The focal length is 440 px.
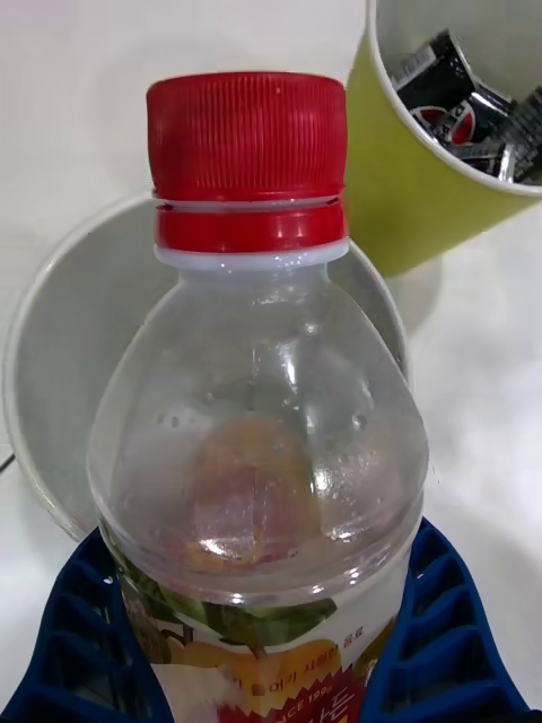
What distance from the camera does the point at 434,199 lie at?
1.016 feet

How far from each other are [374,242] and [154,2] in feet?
1.278

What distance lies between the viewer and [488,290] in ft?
1.728

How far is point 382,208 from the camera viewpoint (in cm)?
35.4

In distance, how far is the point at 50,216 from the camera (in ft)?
1.453

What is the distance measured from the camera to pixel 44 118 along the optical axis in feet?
1.502

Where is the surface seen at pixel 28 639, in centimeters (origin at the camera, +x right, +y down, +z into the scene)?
(-20.9, 24.0, 38.2)

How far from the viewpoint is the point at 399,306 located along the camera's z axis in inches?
19.74

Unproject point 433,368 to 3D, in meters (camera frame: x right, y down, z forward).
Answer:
(0.184, 0.006, 0.497)

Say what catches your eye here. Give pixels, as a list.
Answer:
- red cap (248,158)

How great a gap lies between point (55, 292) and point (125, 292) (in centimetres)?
6.4

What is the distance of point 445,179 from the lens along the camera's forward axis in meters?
0.284

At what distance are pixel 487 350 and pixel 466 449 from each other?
0.386 feet

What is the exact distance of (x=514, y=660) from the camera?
18.08 inches

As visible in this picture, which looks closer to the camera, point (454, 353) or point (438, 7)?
point (438, 7)

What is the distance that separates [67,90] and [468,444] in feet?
1.898

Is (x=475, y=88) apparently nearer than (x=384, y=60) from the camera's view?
Yes

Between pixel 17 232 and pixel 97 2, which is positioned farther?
pixel 97 2
